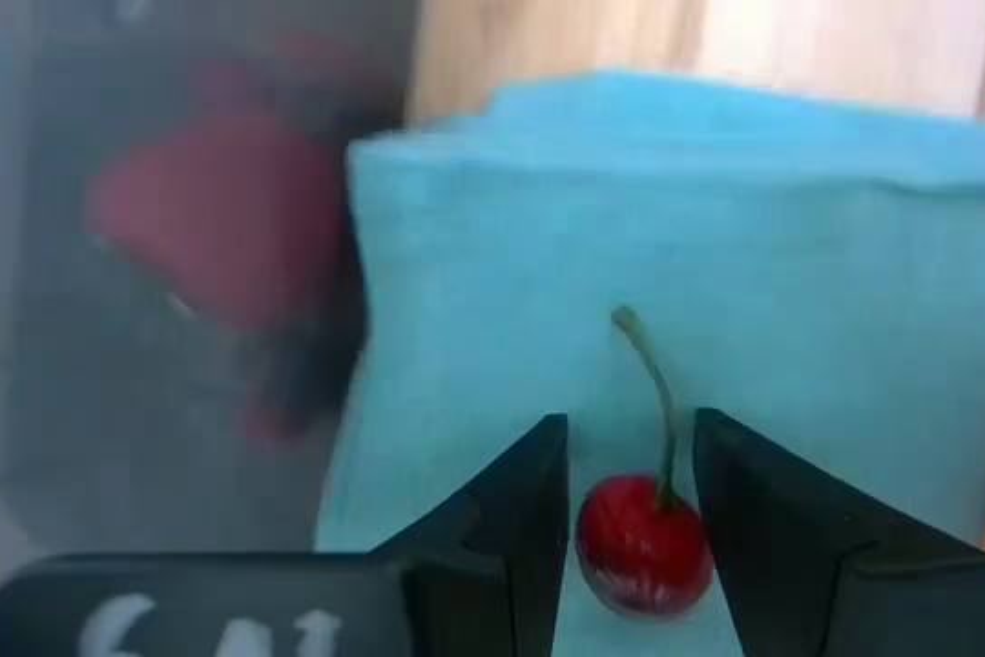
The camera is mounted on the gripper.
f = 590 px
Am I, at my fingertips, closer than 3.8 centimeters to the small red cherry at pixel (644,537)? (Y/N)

Y

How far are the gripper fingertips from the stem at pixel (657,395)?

~0.5 inches

